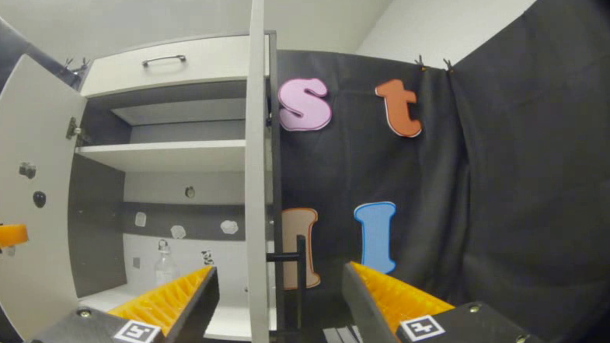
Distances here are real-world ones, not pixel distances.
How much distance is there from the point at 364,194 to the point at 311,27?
1835mm

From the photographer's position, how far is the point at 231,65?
1.654ft

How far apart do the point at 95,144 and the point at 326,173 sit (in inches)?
29.00

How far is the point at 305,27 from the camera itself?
184.0 cm

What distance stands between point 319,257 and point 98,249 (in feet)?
2.298

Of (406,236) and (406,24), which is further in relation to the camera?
(406,24)

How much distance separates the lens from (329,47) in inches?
84.48

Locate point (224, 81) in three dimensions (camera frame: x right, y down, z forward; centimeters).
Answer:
(-17.6, -23.0, 49.9)

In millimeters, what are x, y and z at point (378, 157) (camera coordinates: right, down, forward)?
(265, -55, 858)

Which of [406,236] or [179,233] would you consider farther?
[406,236]

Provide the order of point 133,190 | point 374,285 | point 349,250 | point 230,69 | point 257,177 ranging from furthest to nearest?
point 349,250, point 133,190, point 230,69, point 257,177, point 374,285

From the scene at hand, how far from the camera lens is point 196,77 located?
19.16 inches

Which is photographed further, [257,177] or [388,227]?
[388,227]

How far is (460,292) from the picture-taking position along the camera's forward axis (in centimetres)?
73.3

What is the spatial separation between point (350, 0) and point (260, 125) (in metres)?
2.035

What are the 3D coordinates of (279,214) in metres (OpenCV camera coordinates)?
(-0.045, 0.088, 0.437)

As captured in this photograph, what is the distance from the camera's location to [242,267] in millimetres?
669

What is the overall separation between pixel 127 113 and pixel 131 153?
234 millimetres

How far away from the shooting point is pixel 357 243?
0.796 meters

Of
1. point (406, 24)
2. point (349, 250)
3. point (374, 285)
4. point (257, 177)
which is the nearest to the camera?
point (374, 285)

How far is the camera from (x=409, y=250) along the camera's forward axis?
797 mm

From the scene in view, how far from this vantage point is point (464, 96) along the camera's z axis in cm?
87.1

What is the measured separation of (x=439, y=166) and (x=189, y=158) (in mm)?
843
